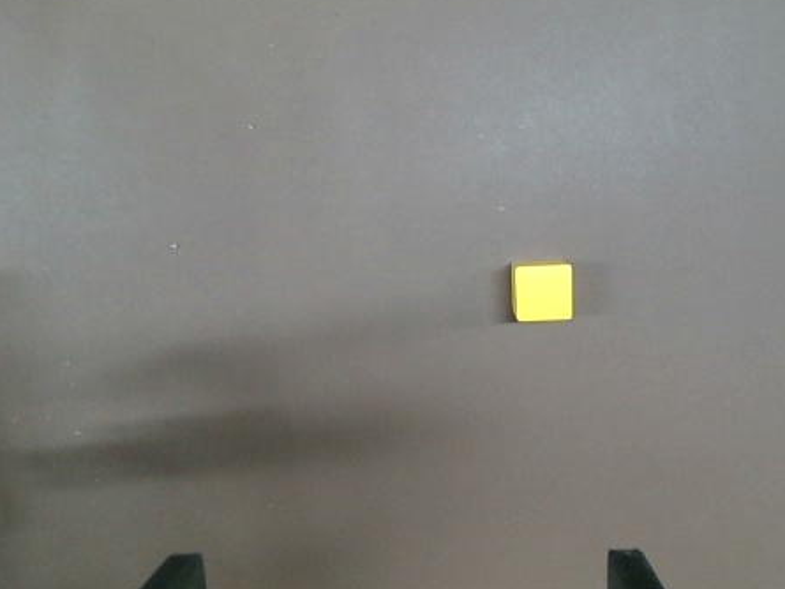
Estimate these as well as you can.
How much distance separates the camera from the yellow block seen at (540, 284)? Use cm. about 60.9 cm
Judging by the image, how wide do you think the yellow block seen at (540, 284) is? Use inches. about 2.1 in
